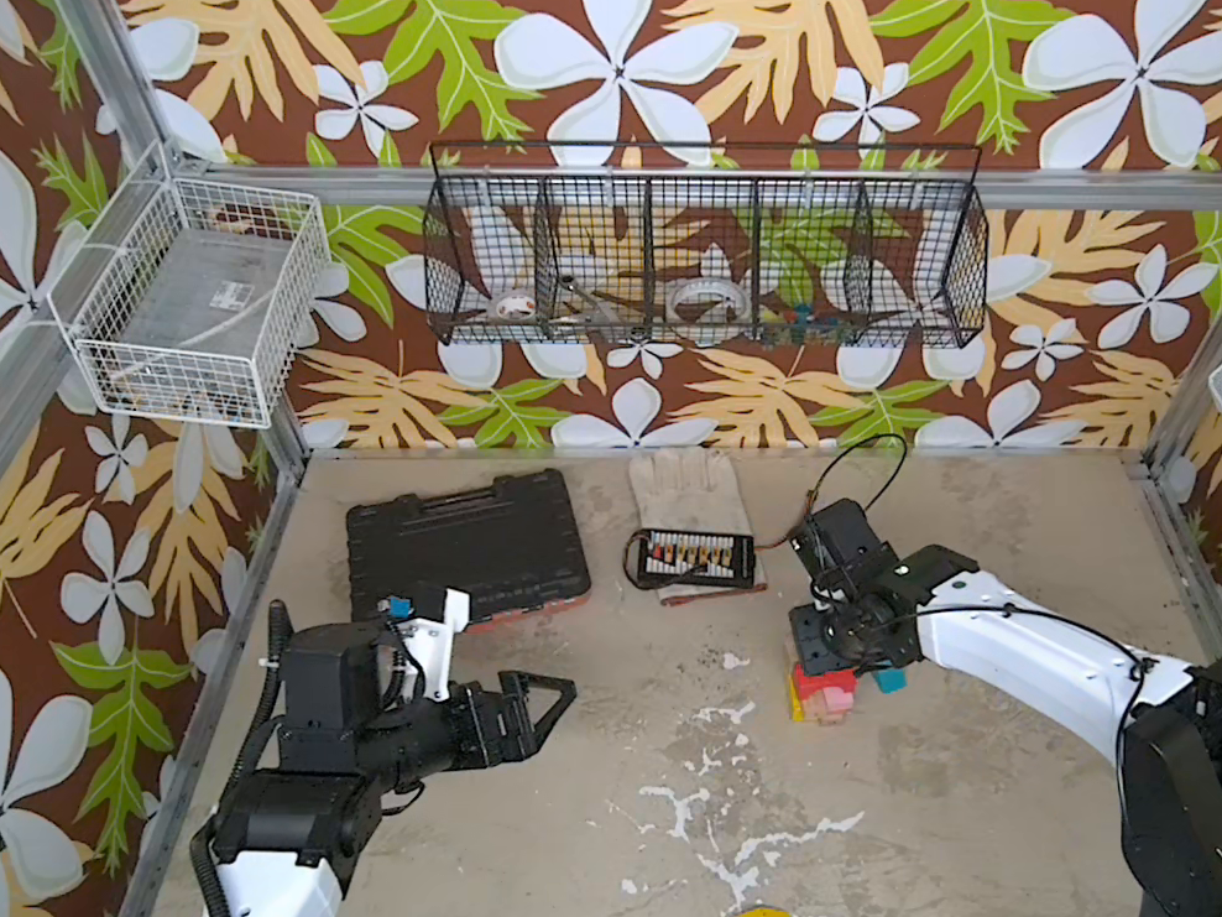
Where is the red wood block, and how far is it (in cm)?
(809, 688), 94.8 cm
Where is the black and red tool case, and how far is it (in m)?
(512, 545), 1.083 m
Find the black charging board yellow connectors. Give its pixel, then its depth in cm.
(656, 556), 108.2 cm
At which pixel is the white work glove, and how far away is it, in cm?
(678, 488), 117.1 cm
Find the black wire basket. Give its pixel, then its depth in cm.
(546, 245), 98.4 cm
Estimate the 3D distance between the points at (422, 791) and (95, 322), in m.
0.51
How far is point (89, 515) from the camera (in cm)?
83.4
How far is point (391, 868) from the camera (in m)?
0.88
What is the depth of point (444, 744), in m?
0.67
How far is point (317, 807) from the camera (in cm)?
54.3
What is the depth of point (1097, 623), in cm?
106.5
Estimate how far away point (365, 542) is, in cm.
106.7
